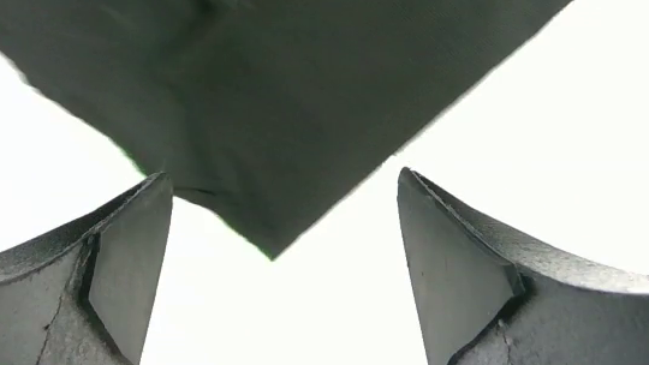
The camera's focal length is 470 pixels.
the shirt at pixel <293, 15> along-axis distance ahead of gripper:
8.0 centimeters.
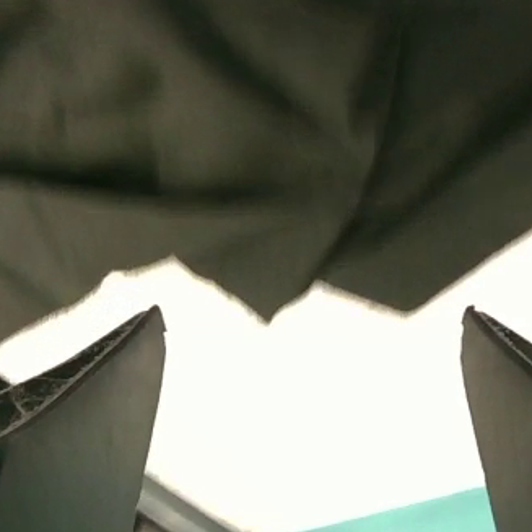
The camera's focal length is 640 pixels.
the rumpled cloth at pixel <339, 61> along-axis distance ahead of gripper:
7.8 centimeters.
